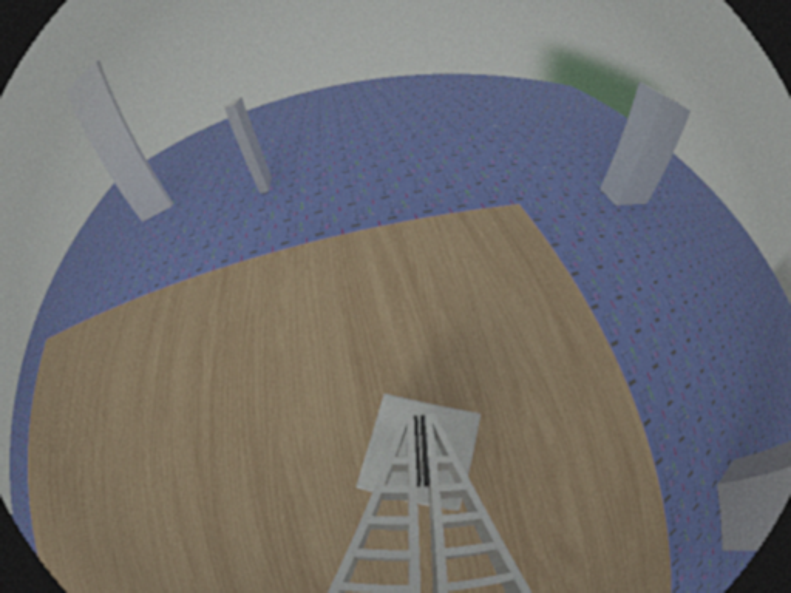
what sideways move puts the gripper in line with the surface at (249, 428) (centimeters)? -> Maybe 12.7 cm to the left.
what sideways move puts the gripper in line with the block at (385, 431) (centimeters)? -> Maybe 1.6 cm to the left.
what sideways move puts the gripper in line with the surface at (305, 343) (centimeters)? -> Maybe 8.7 cm to the left.
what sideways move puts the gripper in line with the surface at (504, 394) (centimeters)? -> Maybe 7.1 cm to the right.
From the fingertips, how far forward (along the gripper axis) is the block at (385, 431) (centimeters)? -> It's 0.7 cm.
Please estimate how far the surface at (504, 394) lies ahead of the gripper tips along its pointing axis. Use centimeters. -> Looks like 5.3 cm.
